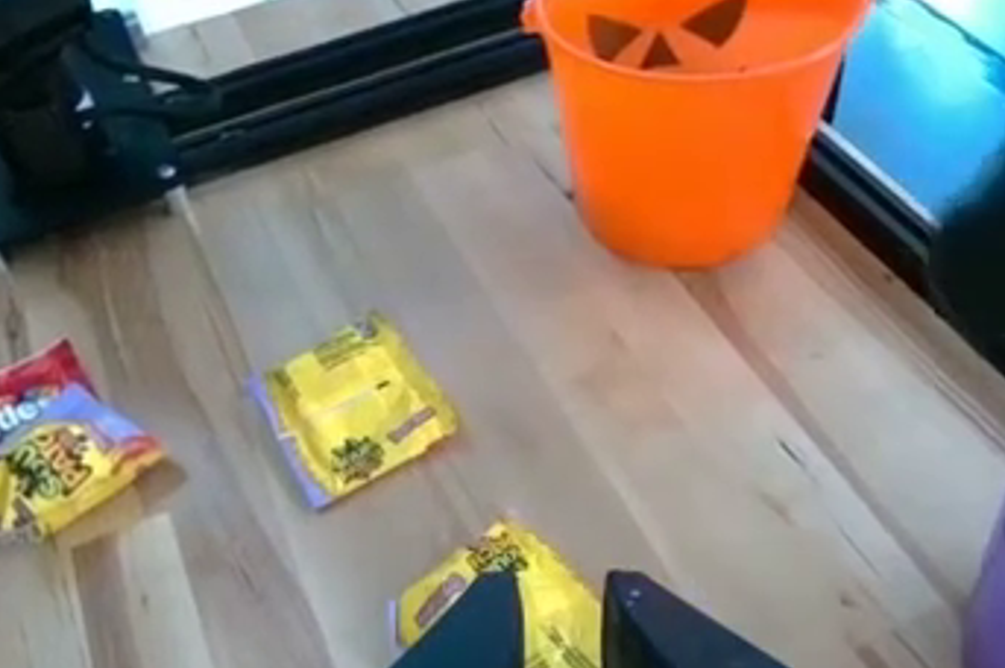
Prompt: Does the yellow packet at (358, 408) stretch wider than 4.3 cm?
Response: yes

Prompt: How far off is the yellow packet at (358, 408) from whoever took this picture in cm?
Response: 42.9

